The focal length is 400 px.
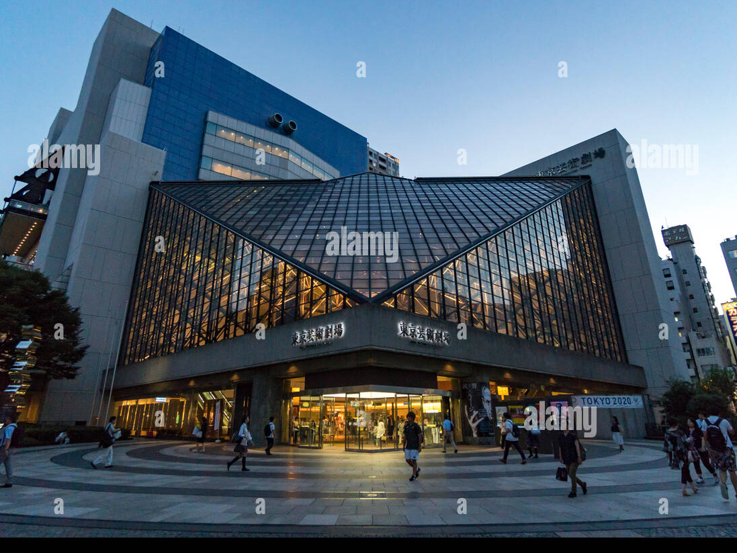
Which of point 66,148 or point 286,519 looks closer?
point 286,519

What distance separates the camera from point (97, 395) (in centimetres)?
4185

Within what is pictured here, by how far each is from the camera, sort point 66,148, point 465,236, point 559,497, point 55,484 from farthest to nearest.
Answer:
point 66,148 > point 465,236 > point 55,484 > point 559,497

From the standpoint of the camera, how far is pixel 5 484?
11.5 metres

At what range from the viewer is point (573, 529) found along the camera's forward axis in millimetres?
7198

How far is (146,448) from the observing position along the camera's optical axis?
26.8 meters

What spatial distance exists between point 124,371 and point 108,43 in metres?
54.3

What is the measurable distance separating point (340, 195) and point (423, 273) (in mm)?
19940

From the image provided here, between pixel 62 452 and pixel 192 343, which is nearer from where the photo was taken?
pixel 62 452

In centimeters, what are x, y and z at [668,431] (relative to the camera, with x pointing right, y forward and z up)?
(1077, 1469, -557)

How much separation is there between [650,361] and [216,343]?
44.9 metres

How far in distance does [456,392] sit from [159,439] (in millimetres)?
27593

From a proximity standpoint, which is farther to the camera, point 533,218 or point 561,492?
point 533,218

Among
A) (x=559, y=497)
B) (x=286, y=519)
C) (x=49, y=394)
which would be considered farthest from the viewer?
(x=49, y=394)

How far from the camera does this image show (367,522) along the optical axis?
772cm

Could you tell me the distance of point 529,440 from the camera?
20.2 m

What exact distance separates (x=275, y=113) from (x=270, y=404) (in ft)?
210

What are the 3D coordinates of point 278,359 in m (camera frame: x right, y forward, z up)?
(-5.71, 25.60, -5.29)

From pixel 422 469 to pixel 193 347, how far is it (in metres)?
23.7

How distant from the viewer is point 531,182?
54970 mm

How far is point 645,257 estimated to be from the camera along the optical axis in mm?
48745

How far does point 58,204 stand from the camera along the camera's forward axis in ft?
171

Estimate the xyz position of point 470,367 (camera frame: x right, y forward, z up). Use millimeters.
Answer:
(7050, 28073, -6314)
